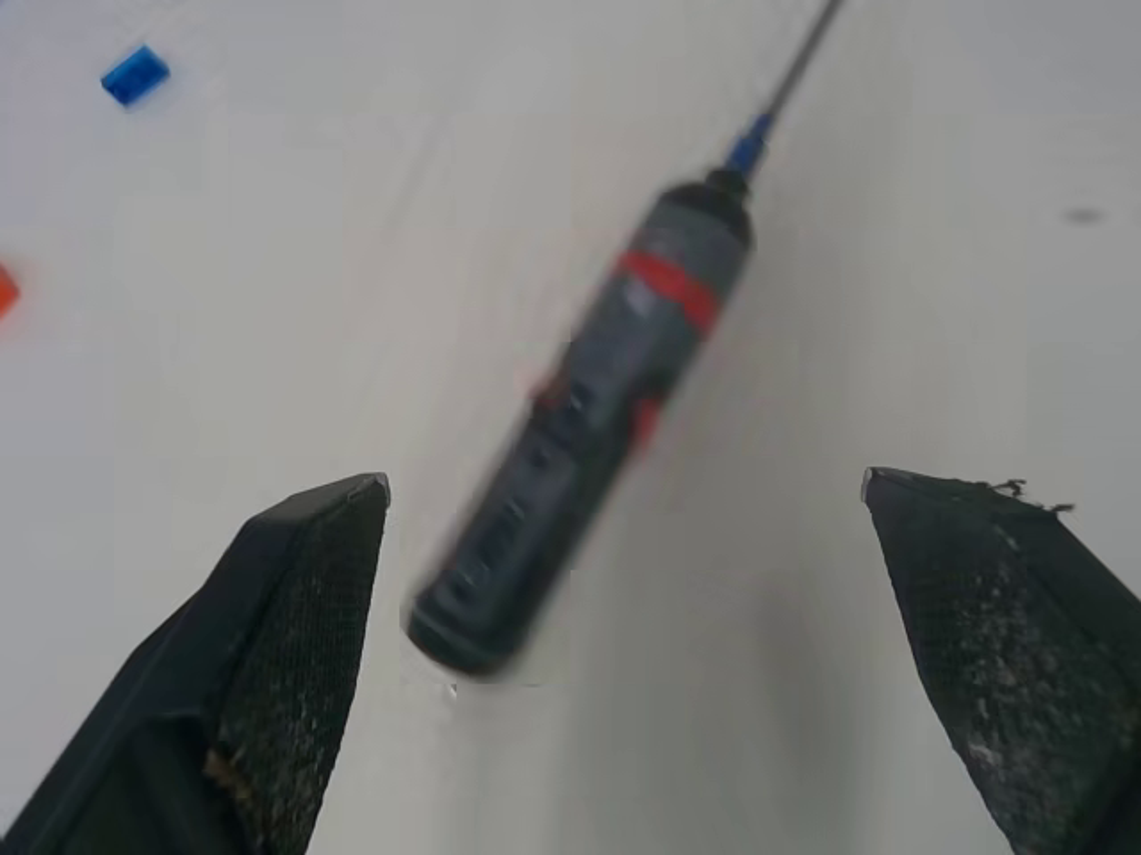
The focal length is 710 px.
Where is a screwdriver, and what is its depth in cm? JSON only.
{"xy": [655, 310], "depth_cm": 17.5}
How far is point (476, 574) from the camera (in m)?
0.168
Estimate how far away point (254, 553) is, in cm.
7.1
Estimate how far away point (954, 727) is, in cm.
8.0
